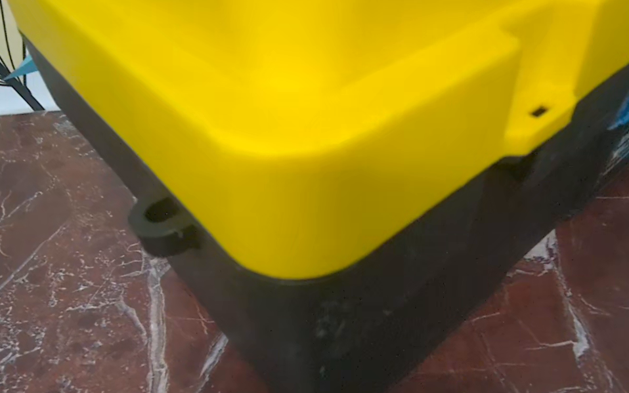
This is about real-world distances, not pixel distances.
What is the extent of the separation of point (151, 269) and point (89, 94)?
0.160 metres

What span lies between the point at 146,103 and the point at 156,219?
24 millimetres

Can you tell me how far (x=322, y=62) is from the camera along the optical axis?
0.073 metres

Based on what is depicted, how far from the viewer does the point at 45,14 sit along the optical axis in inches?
4.85

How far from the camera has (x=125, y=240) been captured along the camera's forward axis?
0.282 meters

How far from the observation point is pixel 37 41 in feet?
0.486

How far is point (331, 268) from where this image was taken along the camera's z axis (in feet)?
0.261

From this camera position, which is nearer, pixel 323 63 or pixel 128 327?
pixel 323 63

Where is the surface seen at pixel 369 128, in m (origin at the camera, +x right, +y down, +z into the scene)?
(0.009, -0.009, 0.071)

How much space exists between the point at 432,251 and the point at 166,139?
6.3 cm

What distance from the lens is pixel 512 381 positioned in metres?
0.199

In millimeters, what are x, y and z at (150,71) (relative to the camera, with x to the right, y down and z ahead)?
(-30, -20, 85)

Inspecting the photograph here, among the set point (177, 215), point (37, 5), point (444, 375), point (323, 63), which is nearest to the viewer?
point (323, 63)

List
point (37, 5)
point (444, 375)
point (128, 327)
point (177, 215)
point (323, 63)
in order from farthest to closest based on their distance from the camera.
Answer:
point (128, 327)
point (444, 375)
point (37, 5)
point (177, 215)
point (323, 63)

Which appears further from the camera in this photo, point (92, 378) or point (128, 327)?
point (128, 327)

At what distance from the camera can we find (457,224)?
4.21 inches

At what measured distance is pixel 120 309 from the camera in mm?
242

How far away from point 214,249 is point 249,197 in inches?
0.92

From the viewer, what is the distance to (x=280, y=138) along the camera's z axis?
2.70 inches

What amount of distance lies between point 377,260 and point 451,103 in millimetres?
31

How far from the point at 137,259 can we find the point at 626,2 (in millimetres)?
254

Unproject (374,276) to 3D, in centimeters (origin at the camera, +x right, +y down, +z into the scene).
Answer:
(1.2, 1.6, 9.0)

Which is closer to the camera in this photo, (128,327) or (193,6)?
(193,6)
